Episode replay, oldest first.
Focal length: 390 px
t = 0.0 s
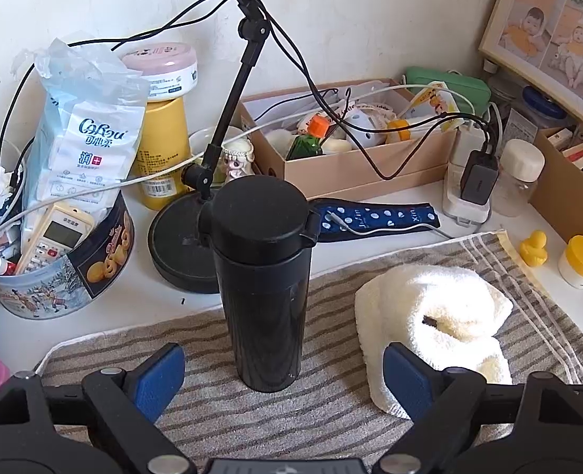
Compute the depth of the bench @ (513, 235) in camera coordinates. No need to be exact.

Approximately 508 millimetres.

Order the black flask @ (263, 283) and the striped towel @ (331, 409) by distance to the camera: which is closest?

The black flask.

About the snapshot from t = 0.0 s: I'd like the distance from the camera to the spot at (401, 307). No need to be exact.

325 millimetres.

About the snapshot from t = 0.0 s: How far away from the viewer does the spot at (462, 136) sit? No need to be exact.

Estimated at 535 millimetres.

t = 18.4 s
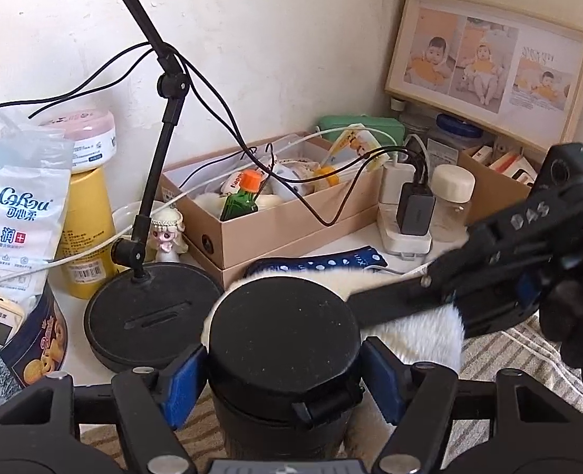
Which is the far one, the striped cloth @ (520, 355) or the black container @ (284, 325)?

the striped cloth

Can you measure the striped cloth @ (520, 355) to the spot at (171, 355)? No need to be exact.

Estimated: 376 millimetres.

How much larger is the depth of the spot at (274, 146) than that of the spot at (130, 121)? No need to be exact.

Looks like 152 millimetres.

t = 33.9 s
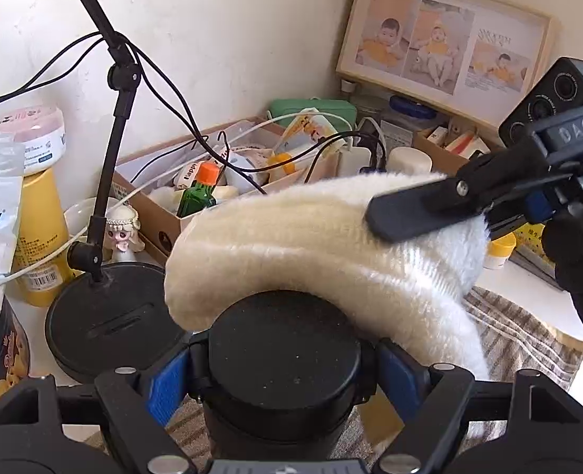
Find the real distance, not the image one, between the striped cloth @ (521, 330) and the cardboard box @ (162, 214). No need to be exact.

445 millimetres

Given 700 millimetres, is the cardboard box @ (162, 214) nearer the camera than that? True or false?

True.

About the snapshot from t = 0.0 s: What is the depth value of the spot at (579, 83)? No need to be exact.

Estimated at 466 millimetres.

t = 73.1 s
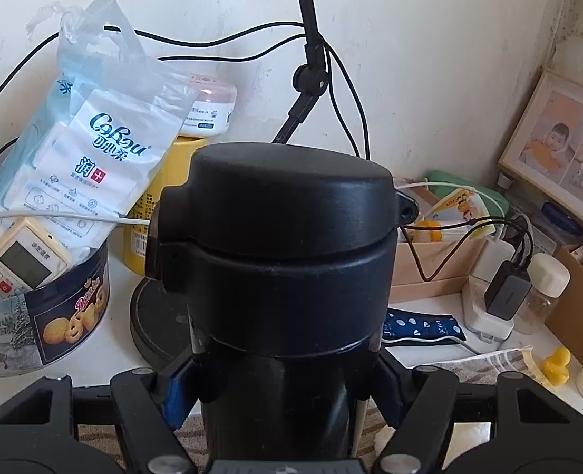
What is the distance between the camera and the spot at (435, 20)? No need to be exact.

Roughly 477 millimetres.

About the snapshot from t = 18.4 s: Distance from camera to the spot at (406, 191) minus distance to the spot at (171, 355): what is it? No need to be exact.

Just about 168 millimetres.

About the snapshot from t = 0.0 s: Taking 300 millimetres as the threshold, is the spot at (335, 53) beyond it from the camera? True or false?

True.

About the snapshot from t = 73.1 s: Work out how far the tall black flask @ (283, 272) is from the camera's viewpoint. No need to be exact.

Its depth is about 82 millimetres.

